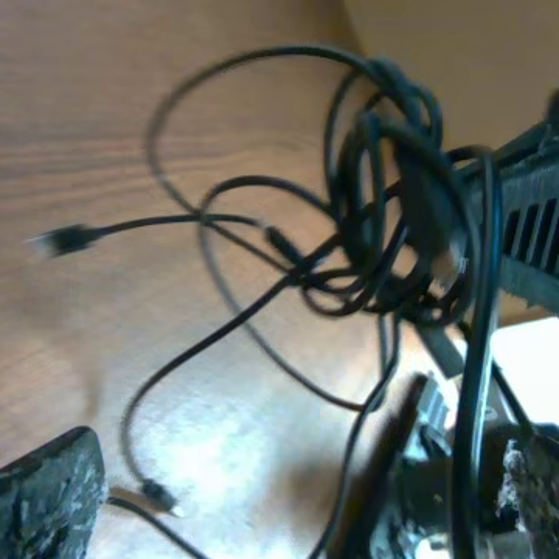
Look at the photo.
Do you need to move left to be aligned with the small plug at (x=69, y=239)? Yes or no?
Yes
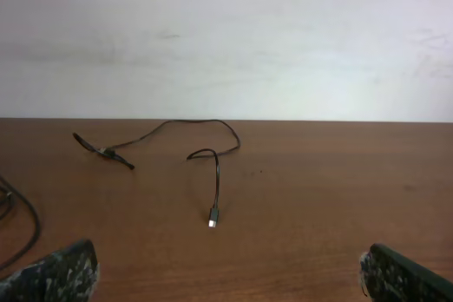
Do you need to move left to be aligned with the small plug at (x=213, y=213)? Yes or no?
Yes
